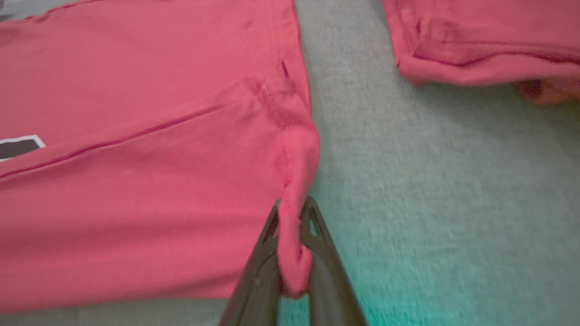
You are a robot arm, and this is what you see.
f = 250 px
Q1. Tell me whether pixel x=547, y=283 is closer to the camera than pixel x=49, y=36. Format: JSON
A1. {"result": true}

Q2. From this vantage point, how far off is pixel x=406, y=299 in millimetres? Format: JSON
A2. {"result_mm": 89}

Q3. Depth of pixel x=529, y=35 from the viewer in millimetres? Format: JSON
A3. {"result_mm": 101}

